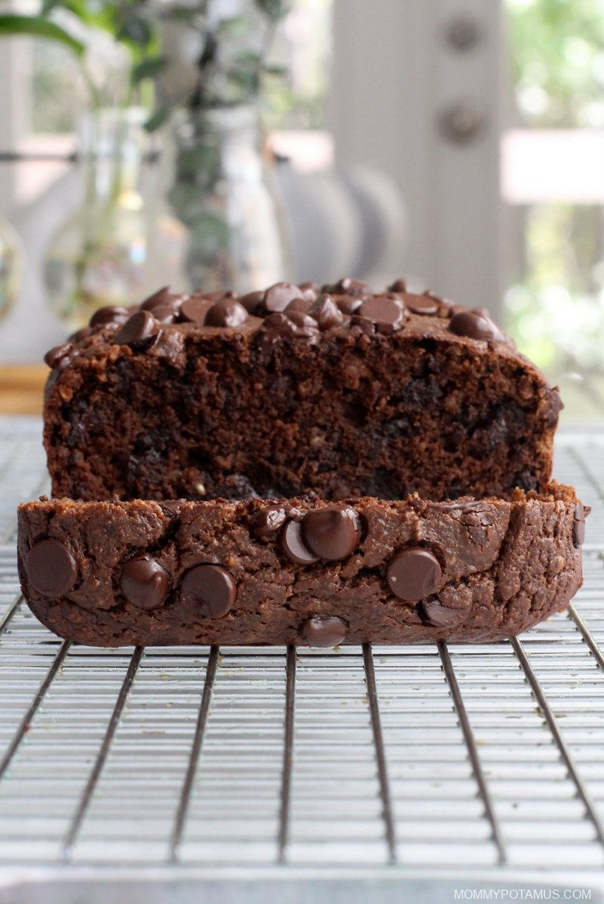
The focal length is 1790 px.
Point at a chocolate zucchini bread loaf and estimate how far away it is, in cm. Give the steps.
Location: (298, 570)
Edges: (22, 575), (579, 566)
Apparent span = sqrt((579 - 22)**2 + (575 - 566)**2) = 557 px
Actual span ~ 10.7 cm
Distance from the camera = focal length * actual span / apparent span = 1790 * 10.7 / 557 = 34.4 cm
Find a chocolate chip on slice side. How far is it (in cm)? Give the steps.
Location: (50, 568)
Edges: (41, 539), (60, 596)
Apparent span = sqrt((60 - 41)**2 + (596 - 539)**2) = 60 px
Actual span ~ 1.1 cm
Distance from the camera = focal length * actual span / apparent span = 1790 * 1.1 / 60 = 32.8 cm
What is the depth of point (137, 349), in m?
0.38
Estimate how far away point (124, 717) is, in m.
0.32
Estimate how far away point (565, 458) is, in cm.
50.3
